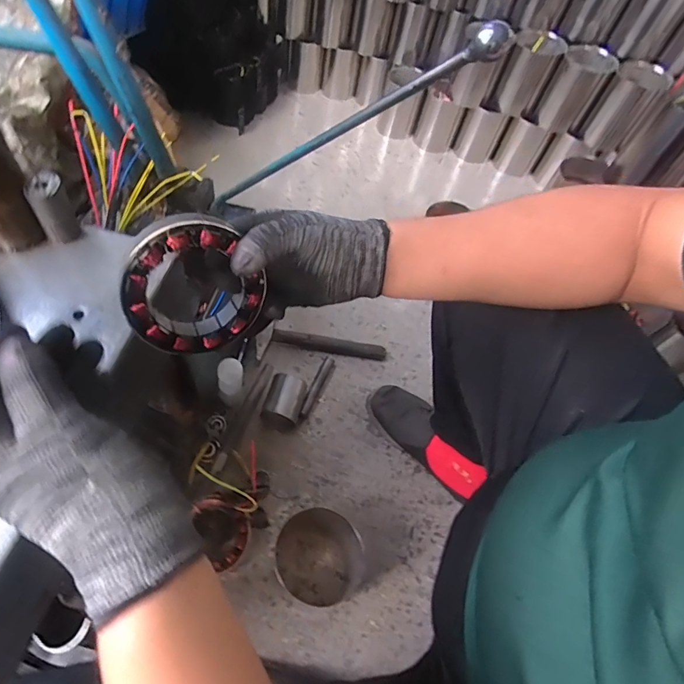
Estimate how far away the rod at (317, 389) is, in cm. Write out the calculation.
Opposite edges: (332, 357), (300, 420)
Physical size ≈ 14.3 cm
Size in the image = √((332 − 300)² + (420 − 357)²) = 71 px
Focal length ≈ 450 px
Depth = focal length × physical size ÷ size in the image = 450 × 14.3 ÷ 71 = 90.6 cm
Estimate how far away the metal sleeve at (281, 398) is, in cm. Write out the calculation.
Opposite edges: (293, 375), (276, 429)
Physical size ≈ 10.9 cm
Size in the image = √((293 − 276)² + (429 − 375)²) = 57 px
Depth = focal length × physical size ÷ size in the image = 450 × 10.9 ÷ 57 = 86.1 cm
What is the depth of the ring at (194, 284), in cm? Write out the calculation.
Opposite edges: (119, 285), (266, 285)
Physical size ≈ 12.2 cm
Size in the image = 266 − 119 = 147 px
Depth = focal length × physical size ÷ size in the image = 450 × 12.2 ÷ 147 = 37.3 cm
